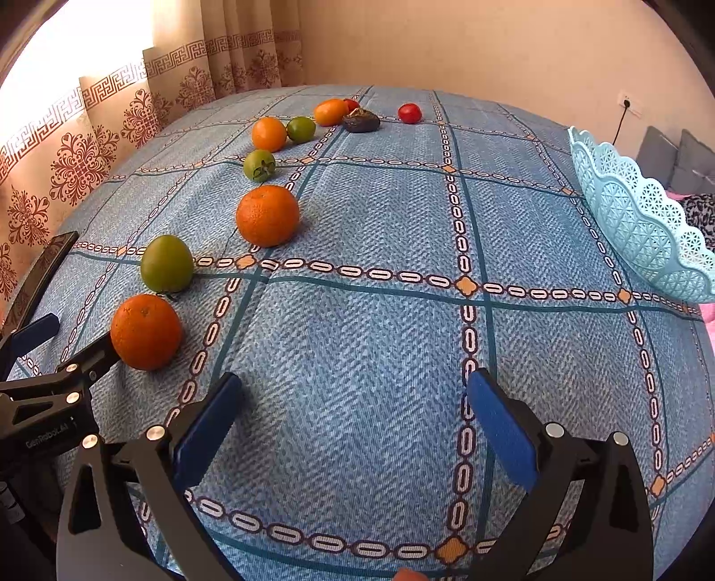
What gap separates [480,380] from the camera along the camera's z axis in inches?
3.77

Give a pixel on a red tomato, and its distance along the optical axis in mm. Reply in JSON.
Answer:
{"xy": [409, 113], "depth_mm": 272}

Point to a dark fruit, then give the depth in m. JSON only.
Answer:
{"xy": [361, 121], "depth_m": 0.253}

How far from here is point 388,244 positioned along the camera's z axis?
0.159 m

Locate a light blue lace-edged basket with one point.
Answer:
(634,223)

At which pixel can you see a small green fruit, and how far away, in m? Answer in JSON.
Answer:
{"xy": [259, 165], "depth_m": 0.192}

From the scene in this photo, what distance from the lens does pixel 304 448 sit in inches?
3.67

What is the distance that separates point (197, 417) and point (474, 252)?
0.161 meters

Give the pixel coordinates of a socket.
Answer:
(628, 103)

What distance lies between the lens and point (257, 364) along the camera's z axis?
115mm

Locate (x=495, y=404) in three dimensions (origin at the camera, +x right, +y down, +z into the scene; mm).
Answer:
(49, 38, 82)

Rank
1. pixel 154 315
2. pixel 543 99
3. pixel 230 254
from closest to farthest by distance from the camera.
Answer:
pixel 154 315 < pixel 230 254 < pixel 543 99

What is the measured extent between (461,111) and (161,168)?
424mm

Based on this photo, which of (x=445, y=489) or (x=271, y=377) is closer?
(x=445, y=489)

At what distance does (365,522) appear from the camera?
75mm

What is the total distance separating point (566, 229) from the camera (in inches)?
6.38

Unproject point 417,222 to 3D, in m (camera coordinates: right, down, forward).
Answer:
(0.040, -0.046, 0.169)

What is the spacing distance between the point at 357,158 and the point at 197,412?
225 mm

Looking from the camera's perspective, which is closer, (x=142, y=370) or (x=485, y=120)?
(x=142, y=370)

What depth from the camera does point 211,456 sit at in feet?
0.238

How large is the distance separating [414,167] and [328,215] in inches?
3.82

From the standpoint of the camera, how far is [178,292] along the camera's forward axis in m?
0.137
